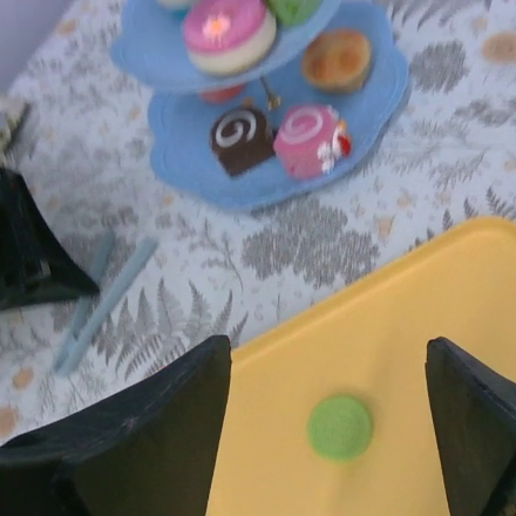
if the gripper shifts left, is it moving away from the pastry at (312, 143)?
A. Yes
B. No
B
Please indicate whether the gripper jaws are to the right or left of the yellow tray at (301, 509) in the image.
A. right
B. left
A
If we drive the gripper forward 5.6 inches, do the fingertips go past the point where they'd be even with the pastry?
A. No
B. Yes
A
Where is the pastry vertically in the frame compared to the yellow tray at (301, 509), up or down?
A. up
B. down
A
